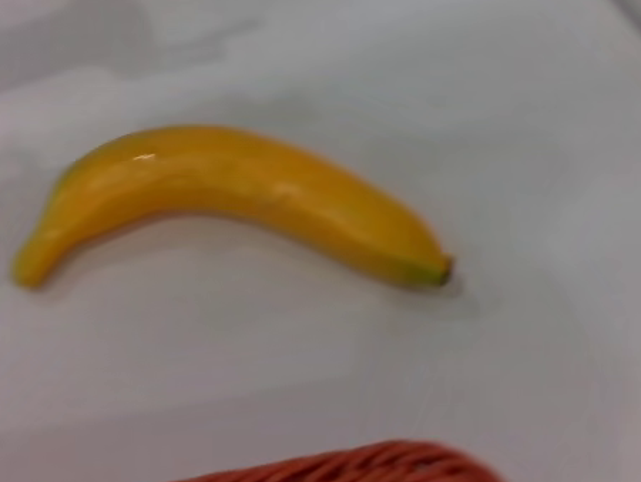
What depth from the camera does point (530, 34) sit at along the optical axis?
466mm

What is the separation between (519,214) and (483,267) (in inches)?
1.39

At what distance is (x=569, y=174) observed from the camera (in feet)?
1.362

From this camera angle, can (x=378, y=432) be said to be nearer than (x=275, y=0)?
Yes

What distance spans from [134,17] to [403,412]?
0.267m

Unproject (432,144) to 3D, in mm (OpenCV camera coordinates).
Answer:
(56, -48, 427)

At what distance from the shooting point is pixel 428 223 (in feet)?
1.314

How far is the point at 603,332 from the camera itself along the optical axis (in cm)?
36.8

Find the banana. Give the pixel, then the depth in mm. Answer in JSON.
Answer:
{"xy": [230, 198], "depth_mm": 378}

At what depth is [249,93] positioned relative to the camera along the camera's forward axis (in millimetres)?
446

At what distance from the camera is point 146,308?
0.376 meters

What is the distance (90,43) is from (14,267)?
149 mm

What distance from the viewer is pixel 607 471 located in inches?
13.19

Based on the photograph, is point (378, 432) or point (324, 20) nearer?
point (378, 432)

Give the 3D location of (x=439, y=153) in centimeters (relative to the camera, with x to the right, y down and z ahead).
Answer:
(5.9, -4.3, 42.4)

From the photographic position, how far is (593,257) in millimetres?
389

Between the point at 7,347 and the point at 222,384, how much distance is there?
0.091m
